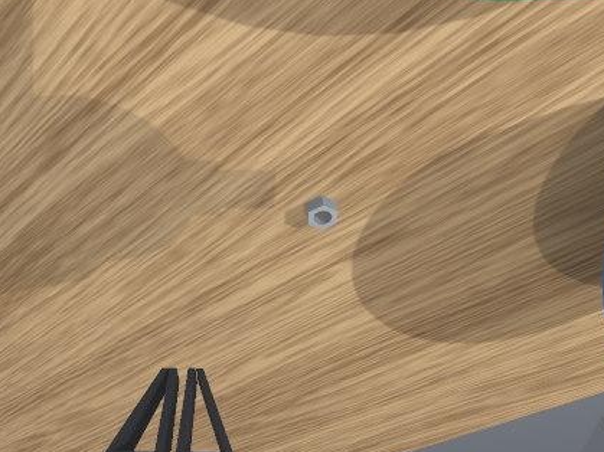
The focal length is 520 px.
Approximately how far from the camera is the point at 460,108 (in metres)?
0.154

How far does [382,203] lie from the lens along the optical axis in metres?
0.178

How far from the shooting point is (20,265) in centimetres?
18.9

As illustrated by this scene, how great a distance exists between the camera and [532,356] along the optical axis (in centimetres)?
25.4

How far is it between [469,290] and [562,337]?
0.064m

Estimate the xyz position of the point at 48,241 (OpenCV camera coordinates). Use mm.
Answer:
(-91, 6, 181)

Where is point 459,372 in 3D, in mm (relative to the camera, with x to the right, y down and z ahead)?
(78, 74, 261)

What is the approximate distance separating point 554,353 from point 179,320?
178mm

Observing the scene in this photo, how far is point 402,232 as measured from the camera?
189mm

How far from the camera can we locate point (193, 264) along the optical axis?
7.64 inches

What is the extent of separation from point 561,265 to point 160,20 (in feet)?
0.557

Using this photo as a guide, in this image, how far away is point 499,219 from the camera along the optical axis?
187mm

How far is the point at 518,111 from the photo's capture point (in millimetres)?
156

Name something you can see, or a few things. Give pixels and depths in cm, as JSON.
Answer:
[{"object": "nut", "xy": [322, 206], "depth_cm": 17.1}]
